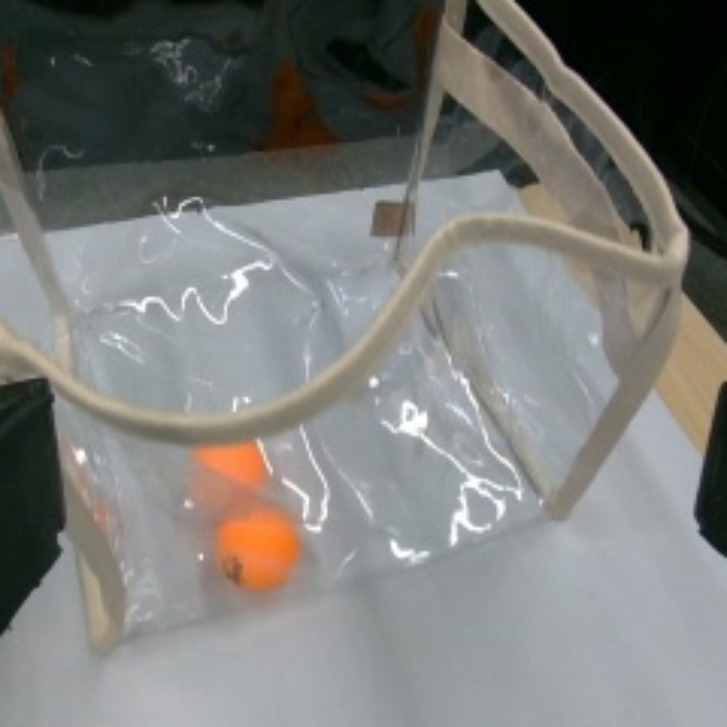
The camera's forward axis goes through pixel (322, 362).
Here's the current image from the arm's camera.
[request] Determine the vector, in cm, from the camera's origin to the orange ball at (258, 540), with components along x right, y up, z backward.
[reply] (-3.1, -8.8, -32.4)
